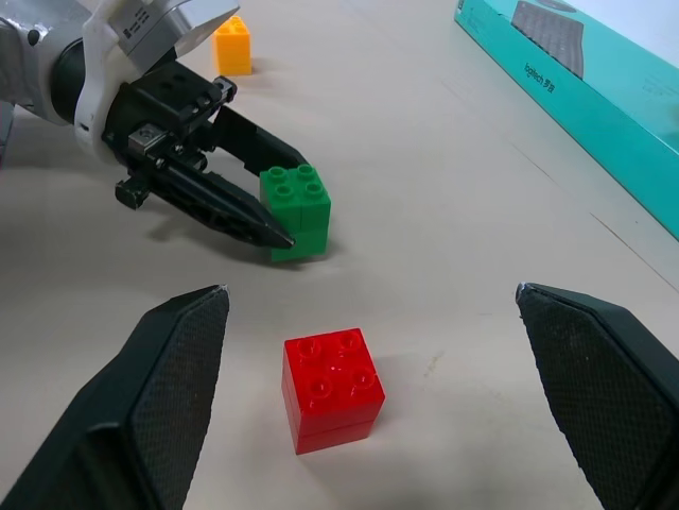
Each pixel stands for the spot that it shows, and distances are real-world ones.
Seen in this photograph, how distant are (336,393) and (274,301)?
7.5 centimetres

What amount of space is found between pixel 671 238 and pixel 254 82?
336mm

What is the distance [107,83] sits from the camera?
182 mm

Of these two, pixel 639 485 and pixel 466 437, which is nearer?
pixel 639 485

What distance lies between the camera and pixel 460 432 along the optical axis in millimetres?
170

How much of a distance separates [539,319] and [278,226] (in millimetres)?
134

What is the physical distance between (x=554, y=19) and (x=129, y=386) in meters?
0.57

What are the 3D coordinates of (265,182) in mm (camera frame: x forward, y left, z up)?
(213, 35, 37)

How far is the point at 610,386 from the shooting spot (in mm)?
69

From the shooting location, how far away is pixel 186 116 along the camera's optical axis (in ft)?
0.64

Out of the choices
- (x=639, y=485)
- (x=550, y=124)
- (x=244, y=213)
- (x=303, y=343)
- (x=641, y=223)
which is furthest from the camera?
(x=550, y=124)

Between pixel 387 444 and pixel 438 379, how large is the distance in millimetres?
38

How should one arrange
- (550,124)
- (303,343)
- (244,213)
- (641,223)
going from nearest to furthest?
1. (303,343)
2. (244,213)
3. (641,223)
4. (550,124)

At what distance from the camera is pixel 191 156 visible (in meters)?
0.22

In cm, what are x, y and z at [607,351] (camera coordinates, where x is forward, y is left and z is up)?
(7.0, -4.6, -1.6)

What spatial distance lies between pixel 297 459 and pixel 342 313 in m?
0.07

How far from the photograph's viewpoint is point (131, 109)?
190 mm

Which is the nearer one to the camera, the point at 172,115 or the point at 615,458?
the point at 615,458

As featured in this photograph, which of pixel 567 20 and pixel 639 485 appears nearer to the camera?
pixel 639 485

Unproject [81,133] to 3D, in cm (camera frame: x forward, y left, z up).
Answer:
(19.6, 11.9, 5.7)

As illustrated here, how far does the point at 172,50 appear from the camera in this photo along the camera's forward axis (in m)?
0.18

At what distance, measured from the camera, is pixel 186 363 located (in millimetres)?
74

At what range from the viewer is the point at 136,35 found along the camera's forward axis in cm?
17.1
